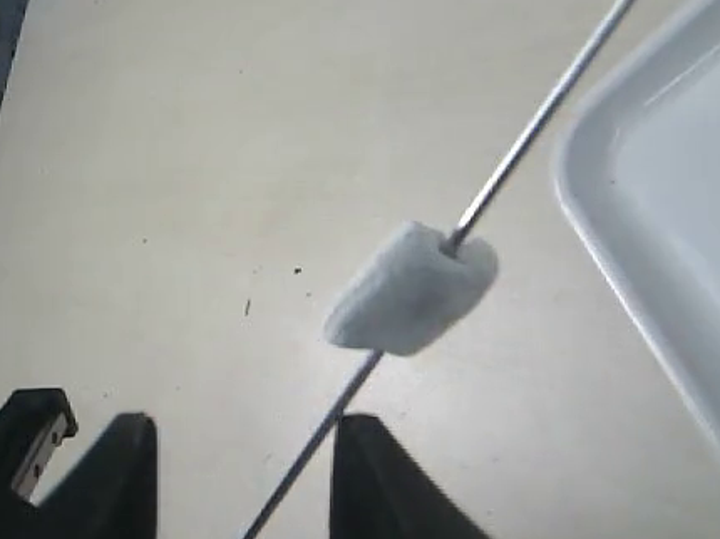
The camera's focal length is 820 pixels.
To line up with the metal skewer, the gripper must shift right.
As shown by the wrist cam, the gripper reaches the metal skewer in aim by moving up.
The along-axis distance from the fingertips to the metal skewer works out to 0.201 metres.
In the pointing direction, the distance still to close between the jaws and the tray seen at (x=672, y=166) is 0.159 metres.
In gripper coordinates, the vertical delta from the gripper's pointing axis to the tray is 0.004 metres up.
